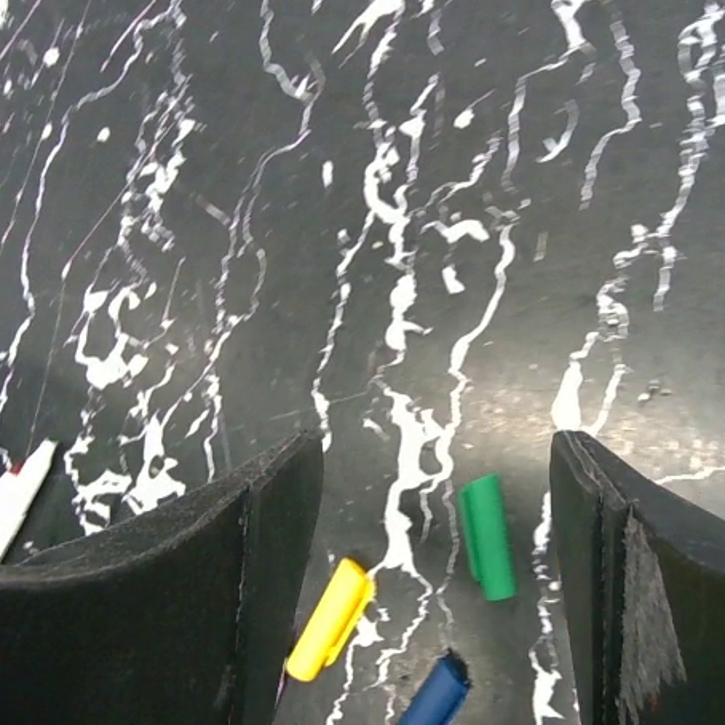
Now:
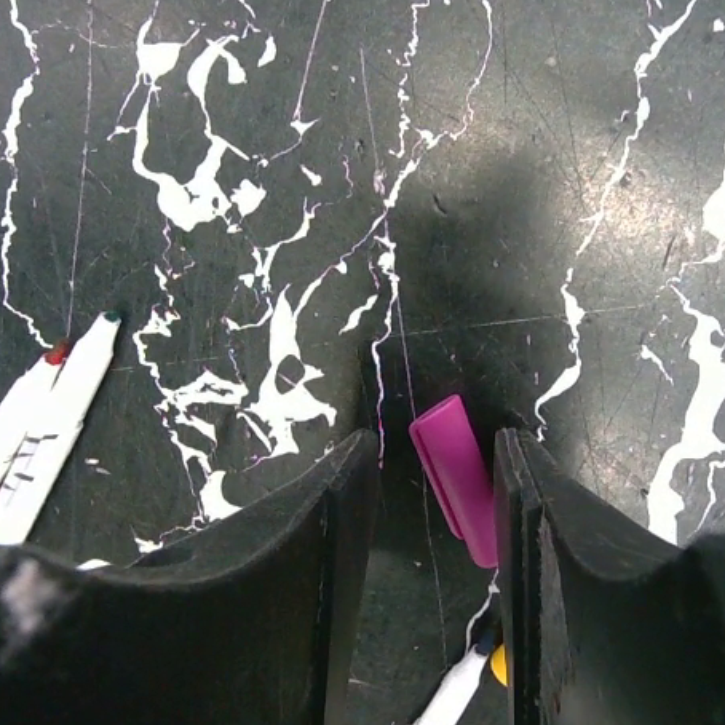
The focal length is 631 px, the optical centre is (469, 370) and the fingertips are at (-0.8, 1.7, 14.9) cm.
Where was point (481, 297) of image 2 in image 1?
[267, 403]
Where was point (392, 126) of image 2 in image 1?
[214, 317]
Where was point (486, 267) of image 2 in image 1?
[269, 385]
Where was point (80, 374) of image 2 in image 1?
[27, 480]
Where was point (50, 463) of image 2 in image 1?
[1, 542]
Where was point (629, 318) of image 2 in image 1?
[354, 403]
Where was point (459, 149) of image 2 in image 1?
[250, 322]
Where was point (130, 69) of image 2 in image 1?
[79, 308]
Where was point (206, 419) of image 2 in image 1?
[104, 503]
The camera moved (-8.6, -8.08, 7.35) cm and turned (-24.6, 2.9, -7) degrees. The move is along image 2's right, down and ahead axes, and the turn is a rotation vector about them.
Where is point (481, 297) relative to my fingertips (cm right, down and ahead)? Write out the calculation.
In image 1: (267, 403)
Lens distortion: small
Without the rotation = (267, 403) rotated by (24.6, -2.9, 7) degrees = (227, 88)
Parallax in x = 227 - 481 = -254 px
Pixels from centre = 227 - 469 = -242 px
Depth = (focal length × move right - pixels from centre × move ahead) / parallax = (631 × (-8.6) - (-242) × 7.35) / (-254) = (-5426.6 - (-1778.7)) / (-254) = -3647.9 / (-254) = 14.4 cm
Right of the camera = (x - centre x) × depth / focal length = (481 - 469) × 14.4 / 631 = 0.3 cm
Down from the camera = (y - centre y) × depth / focal length = (297 - 370) × 14.4 / 631 = -1.7 cm
Offset = (right, down, depth) - fingertips = (0.3, -1.7, 14.4) - (-0.8, 1.7, 14.9) = (1.1, -3.4, -0.5) cm
Between the fingers? no
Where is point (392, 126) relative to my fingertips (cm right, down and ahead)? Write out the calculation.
In image 1: (214, 317)
Lens distortion: small
Without the rotation = (214, 317) rotated by (24.6, -2.9, 7) degrees = (160, -32)
Parallax in x = 160 - 392 = -232 px
Pixels from centre = 160 - 469 = -309 px
Depth = (focal length × move right - pixels from centre × move ahead) / parallax = (631 × (-8.6) - (-309) × 7.35) / (-232) = (-5426.6 - (-2271.15)) / (-232) = -3155.45 / (-232) = 13.6 cm
Right of the camera = (x - centre x) × depth / focal length = (392 - 469) × 13.6 / 631 = -1.7 cm
Down from the camera = (y - centre y) × depth / focal length = (126 - 370) × 13.6 / 631 = -5.3 cm
Offset = (right, down, depth) - fingertips = (-1.7, -5.3, 13.6) - (-0.8, 1.7, 14.9) = (-0.9, -7.0, -1.3) cm
Between the fingers? no
